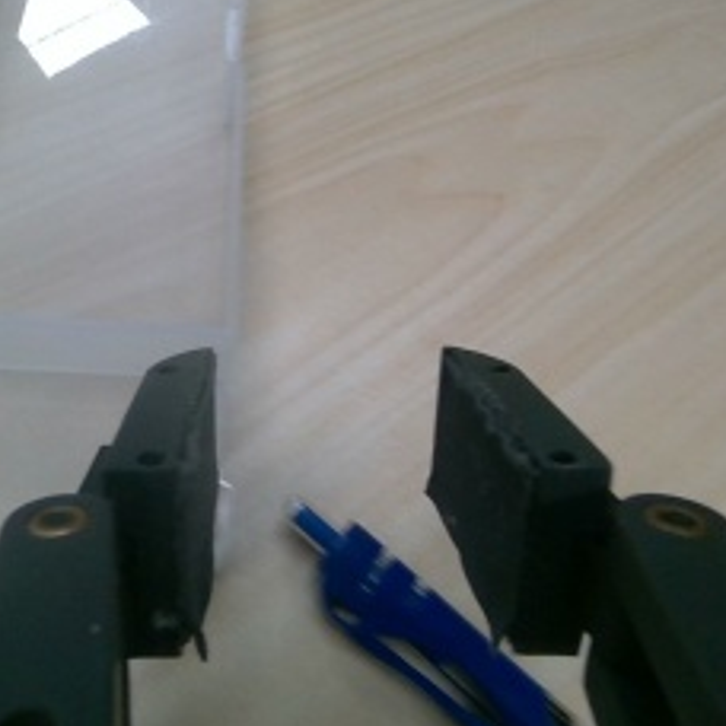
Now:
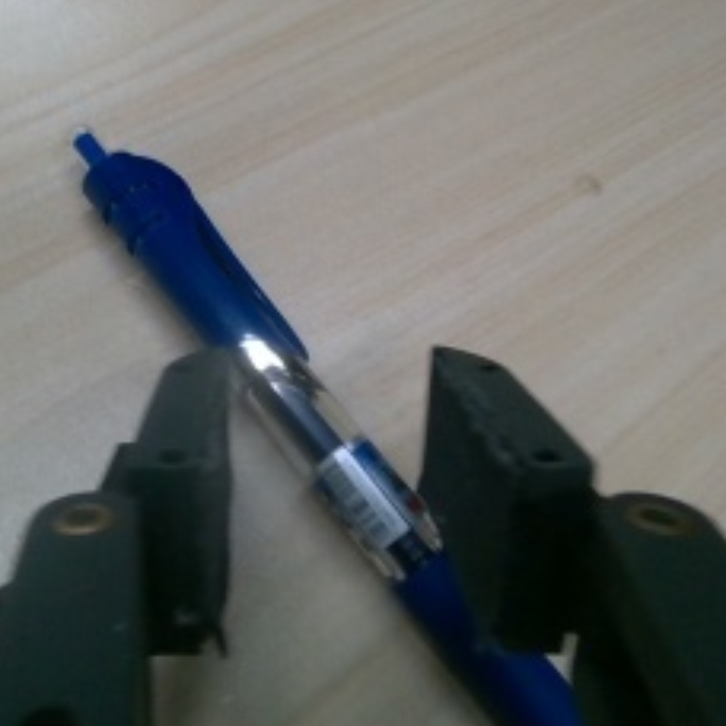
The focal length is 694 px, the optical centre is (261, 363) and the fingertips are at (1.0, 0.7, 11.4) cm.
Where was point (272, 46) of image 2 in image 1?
[554, 254]
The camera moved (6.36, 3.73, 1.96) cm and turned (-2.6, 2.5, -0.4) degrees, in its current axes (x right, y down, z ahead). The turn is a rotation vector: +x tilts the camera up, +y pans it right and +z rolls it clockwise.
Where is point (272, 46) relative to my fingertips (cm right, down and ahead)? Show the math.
In image 1: (554, 254)
Lens distortion: small
Corrected for the turn = (554, 254) rotated by (2.6, -2.5, 0.4) degrees = (522, 226)
Shift in x = 522 − 272 = 250 px
Pixels from centre = 522 − 261 = 261 px
Depth = (focal length × move right − pixels from centre × move ahead) ÷ shift = (694 × 6.36 − 261 × 1.96) ÷ 250 = (4413.84 − 511.56) ÷ 250 = 3902.28 ÷ 250 = 15.6 cm
Right of the camera = (x − centre x) × depth ÷ focal length = (272 − 261) × 15.6 ÷ 694 = 0.2 cm
Down from the camera = (y − centre y) × depth ÷ focal length = (46 − 363) × 15.6 ÷ 694 = -7.1 cm
From the fingertips = (right, down, depth) − fingertips = (0.2, -7.1, 15.6) − (1.0, 0.7, 11.4) = (-0.8, -7.8, 4.2) cm
Between the fingers? no
